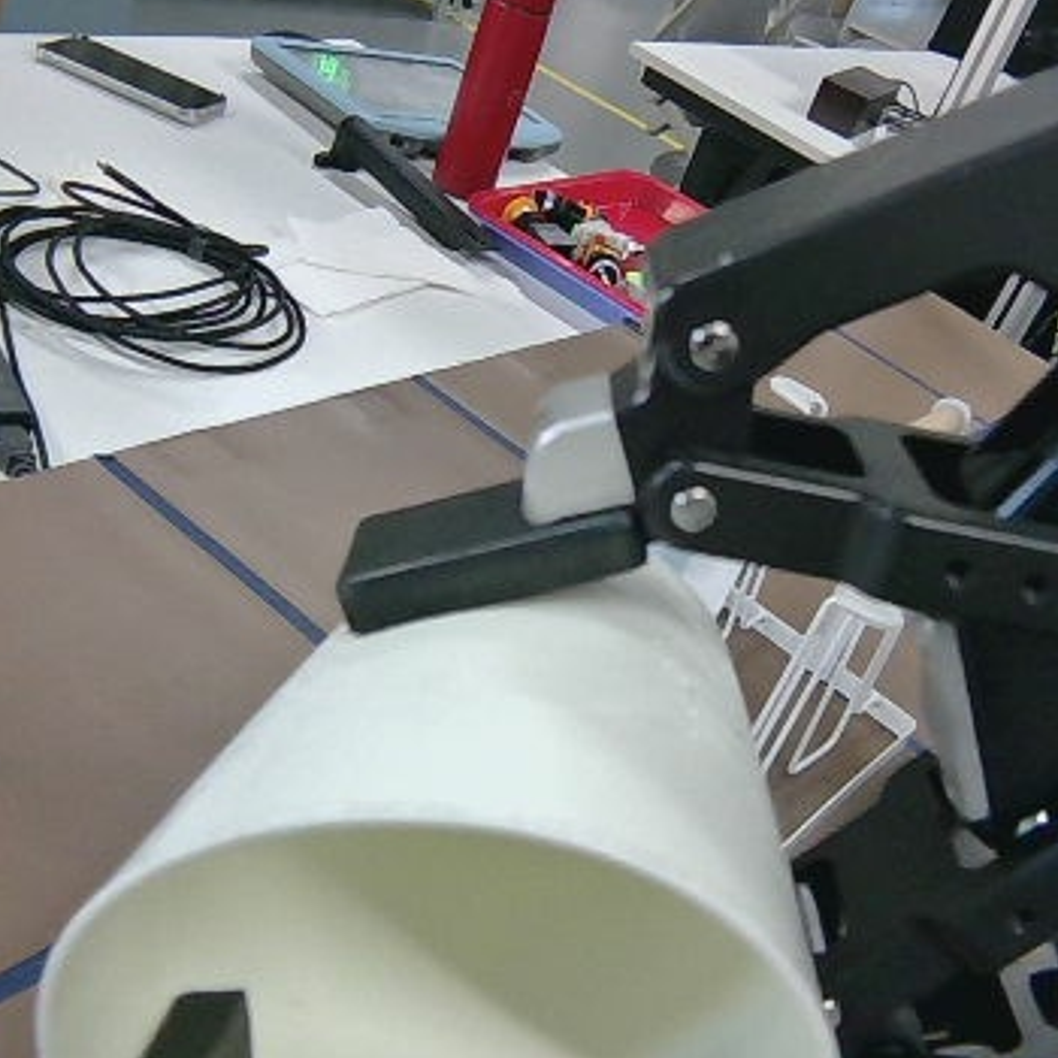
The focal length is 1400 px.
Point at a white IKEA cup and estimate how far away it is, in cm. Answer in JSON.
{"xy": [479, 863], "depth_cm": 18.6}
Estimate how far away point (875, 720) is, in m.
0.762
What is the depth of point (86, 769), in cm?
54.4
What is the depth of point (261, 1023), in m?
0.177
